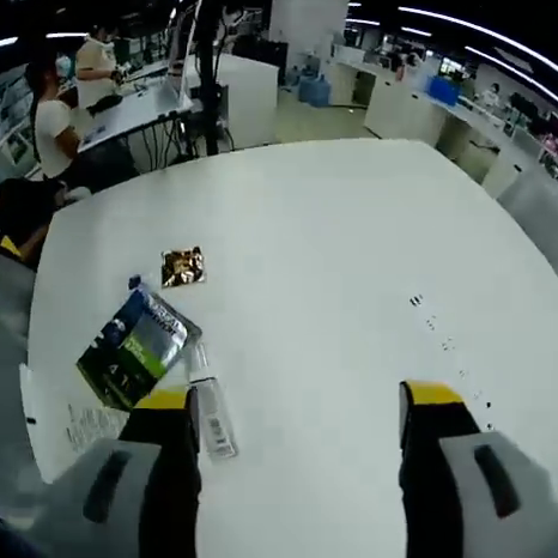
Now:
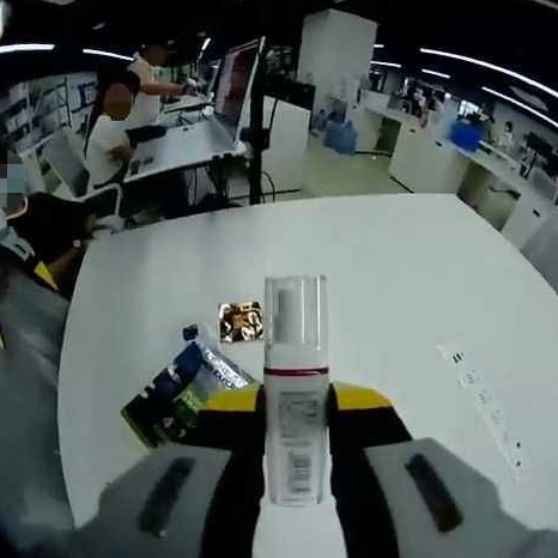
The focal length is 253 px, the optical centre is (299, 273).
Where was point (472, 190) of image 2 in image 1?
[450, 143]
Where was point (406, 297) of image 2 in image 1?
[356, 235]
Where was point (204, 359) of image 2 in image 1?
[145, 305]
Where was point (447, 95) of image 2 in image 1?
[428, 52]
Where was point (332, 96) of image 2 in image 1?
[305, 52]
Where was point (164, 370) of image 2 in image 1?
[111, 320]
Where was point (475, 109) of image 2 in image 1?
[458, 67]
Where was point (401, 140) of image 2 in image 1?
[376, 93]
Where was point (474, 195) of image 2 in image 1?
[453, 148]
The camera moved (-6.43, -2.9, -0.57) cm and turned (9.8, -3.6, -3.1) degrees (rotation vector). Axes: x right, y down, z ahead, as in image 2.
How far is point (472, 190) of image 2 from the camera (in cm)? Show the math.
In image 1: (450, 143)
Lens distortion: too large to triangulate
Depth by eye ≈ 232.4 cm
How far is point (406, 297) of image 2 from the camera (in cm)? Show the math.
In image 1: (356, 235)
Lens distortion: too large to triangulate
Depth by eye ≈ 40.7 cm
